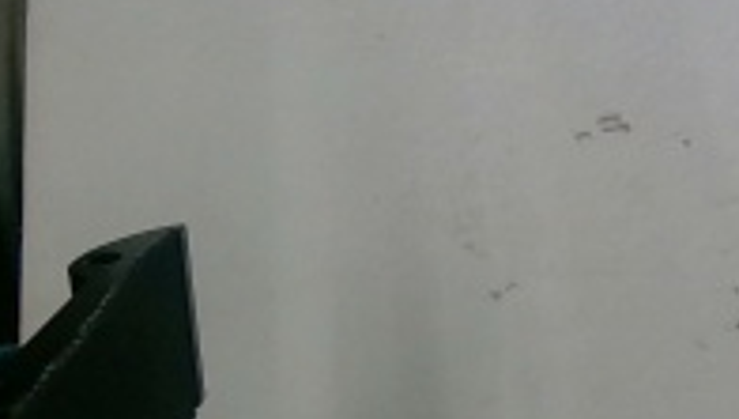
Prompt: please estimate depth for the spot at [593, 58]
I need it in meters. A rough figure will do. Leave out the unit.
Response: 0.24

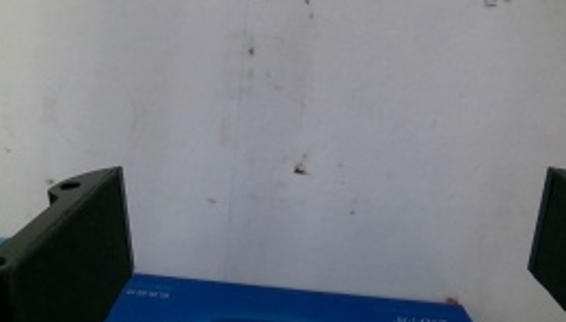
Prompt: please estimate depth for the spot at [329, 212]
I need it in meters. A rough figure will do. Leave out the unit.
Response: 0.30

